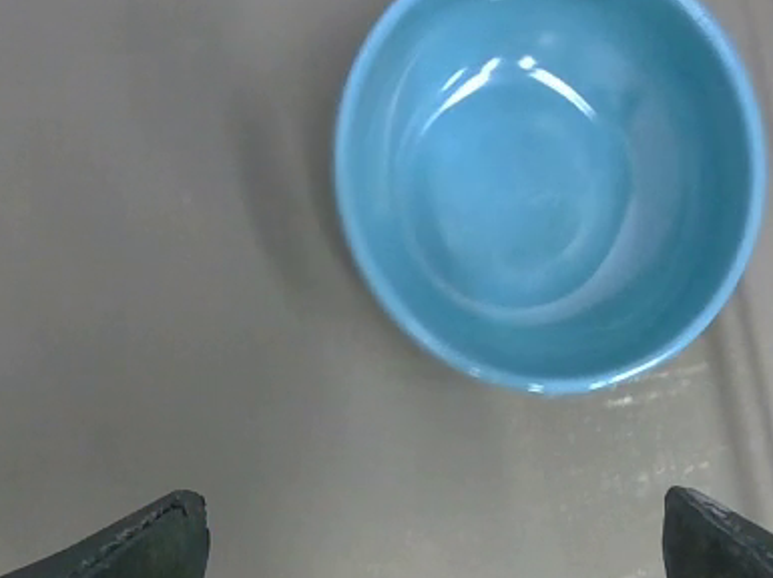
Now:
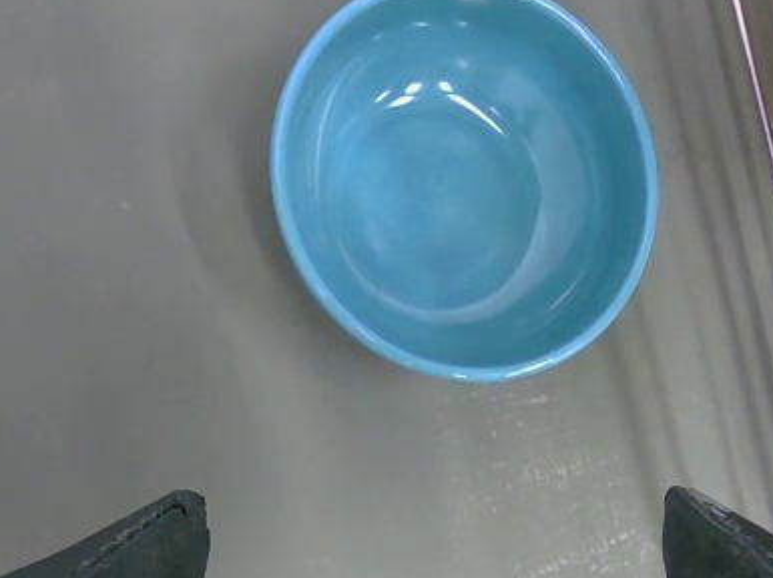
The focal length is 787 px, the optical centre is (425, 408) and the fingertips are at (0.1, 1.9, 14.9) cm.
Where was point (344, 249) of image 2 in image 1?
[412, 245]
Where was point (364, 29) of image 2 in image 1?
[438, 3]
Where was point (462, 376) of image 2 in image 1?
[537, 385]
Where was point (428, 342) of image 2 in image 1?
[502, 345]
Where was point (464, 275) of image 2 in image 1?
[544, 270]
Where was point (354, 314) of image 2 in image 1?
[419, 316]
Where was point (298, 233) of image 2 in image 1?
[362, 229]
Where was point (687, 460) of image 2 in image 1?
out of view
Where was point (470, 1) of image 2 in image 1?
out of view
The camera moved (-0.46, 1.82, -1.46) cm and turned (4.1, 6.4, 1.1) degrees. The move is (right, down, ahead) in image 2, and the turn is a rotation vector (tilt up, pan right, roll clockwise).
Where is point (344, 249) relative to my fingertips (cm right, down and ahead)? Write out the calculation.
In image 1: (412, 245)
Lens distortion: small
With the camera's turn undone = (412, 245) rotated by (-4.1, -6.4, -1.1) degrees = (322, 303)
Disparity in y = 303 - 249 = 54 px
Pixels from centre = 303 - 408 = -105 px
Depth = (focal length * move down - pixels from centre * move ahead) / disparity = (787 * 1.82 - (-105) * (-1.46)) / 54 = (1432.34 - 153.3) / 54 = 1279.04 / 54 = 23.7 cm
Right of the camera = (x - centre x) * depth / focal length = (344 - 425) * 23.7 / 787 = -2.4 cm
Down from the camera = (y - centre y) * depth / focal length = (249 - 408) * 23.7 / 787 = -4.8 cm
From the fingertips = (right, down, depth) - fingertips = (-2.4, -4.8, 23.7) - (0.1, 1.9, 14.9) = (-2.5, -6.7, 8.8) cm
Between the fingers? no
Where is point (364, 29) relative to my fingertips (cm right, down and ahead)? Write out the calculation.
In image 1: (438, 3)
Lens distortion: small
With the camera's turn undone = (438, 3) rotated by (-4.1, -6.4, -1.1) degrees = (344, 71)
Disparity in y = 71 - 29 = 42 px
Pixels from centre = 71 - 408 = -337 px
Depth = (focal length * move down - pixels from centre * move ahead) / disparity = (787 * 1.82 - (-337) * (-1.46)) / 42 = (1432.34 - 492.02) / 42 = 940.32 / 42 = 22.4 cm
Right of the camera: about -1.8 cm
Down from the camera: about -10.9 cm
From the fingertips = (right, down, depth) - fingertips = (-1.8, -10.9, 22.4) - (0.1, 1.9, 14.9) = (-1.9, -12.8, 7.5) cm
Between the fingers? no
